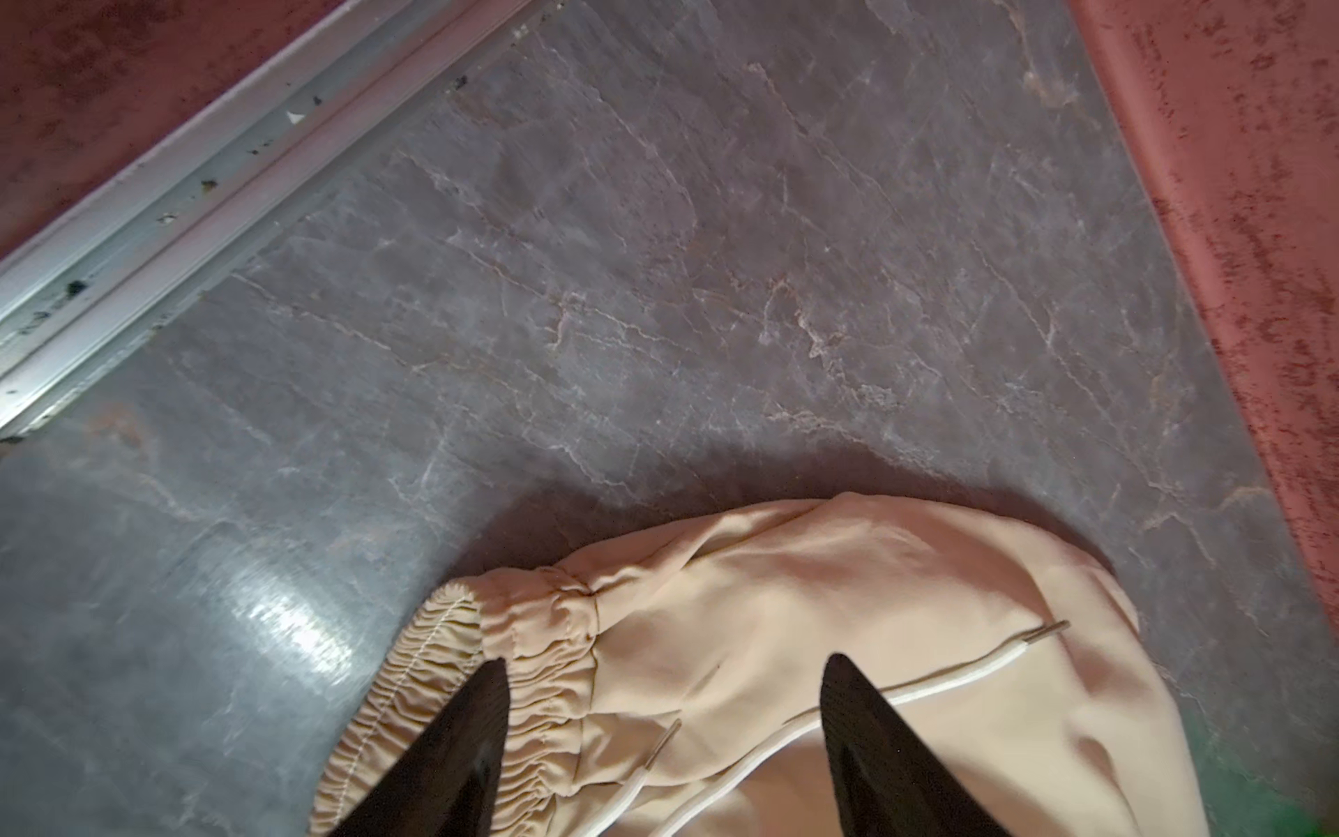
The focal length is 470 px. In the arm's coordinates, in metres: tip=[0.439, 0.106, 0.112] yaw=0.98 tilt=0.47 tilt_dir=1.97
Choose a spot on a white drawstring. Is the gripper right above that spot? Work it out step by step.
White drawstring: pixel (983, 667)
Where the gripper would land: (594, 536)
Offset right in the image ≈ 0.170 m
Offset up in the image ≈ -0.064 m
Image right, in the arm's axes = (cos(yaw), sin(yaw)) = (cos(0.98), sin(0.98)) = (0.557, 0.830)
Image up, in the arm's axes = (-sin(yaw), cos(yaw)) = (-0.830, 0.557)
Move = offset right · image right + offset up · image up = 0.170 · (0.557, 0.830) + (-0.064) · (-0.830, 0.557) = (0.148, 0.105) m
New position = tip + move = (0.439, 0.106) + (0.148, 0.105) = (0.587, 0.211) m
Length of the move = √(0.148² + 0.105²) = 0.181 m
Lined up (within 0.02 m)? 0.181 ≥ 0.02, so no
